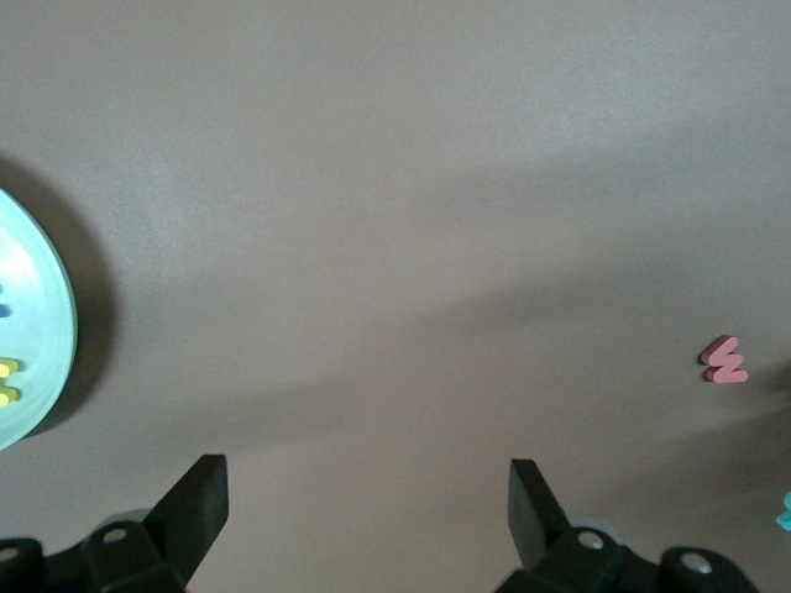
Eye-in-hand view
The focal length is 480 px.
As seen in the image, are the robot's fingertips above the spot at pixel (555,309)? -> no
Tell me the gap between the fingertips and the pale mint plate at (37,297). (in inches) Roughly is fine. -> around 10 in
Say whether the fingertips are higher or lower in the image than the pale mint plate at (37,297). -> lower
